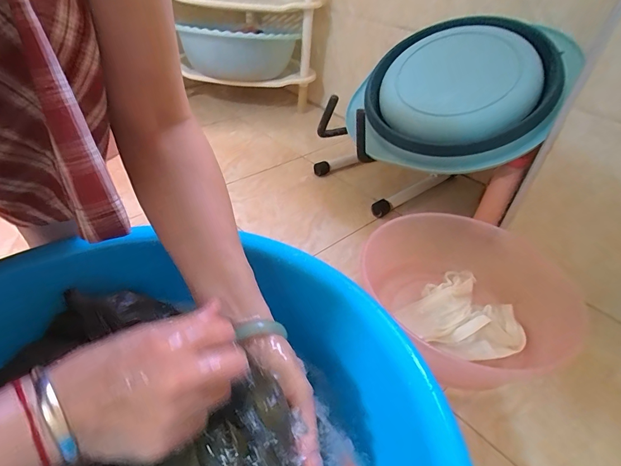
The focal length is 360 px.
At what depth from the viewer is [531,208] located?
0.624m

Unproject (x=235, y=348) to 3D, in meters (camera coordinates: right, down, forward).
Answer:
(-0.054, 0.084, 0.264)

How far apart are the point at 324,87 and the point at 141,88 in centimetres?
93.0

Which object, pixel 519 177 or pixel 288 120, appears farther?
pixel 288 120

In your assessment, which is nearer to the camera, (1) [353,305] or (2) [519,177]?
(1) [353,305]

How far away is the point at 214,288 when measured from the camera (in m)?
0.320

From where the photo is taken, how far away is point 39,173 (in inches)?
10.85

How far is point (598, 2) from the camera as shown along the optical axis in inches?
20.44

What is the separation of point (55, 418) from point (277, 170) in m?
0.722

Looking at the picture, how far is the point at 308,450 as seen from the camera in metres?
0.276

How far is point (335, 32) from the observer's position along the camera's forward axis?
103.0 centimetres

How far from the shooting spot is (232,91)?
1.203 meters

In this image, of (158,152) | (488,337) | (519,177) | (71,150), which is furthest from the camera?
(519,177)

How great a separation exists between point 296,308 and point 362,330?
7.6 cm

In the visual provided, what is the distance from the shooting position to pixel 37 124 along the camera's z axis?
0.782ft

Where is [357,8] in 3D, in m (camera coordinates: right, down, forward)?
(0.123, -0.584, 0.945)

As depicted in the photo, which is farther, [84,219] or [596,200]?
[596,200]

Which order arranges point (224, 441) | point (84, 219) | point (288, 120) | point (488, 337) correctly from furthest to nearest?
point (288, 120), point (488, 337), point (224, 441), point (84, 219)

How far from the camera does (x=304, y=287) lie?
1.281 ft

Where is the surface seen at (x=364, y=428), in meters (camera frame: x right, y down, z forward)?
(0.052, 0.185, 0.344)

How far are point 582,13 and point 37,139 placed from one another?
2.456ft

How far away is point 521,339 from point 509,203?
0.854 feet

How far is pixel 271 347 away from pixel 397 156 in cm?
45.2
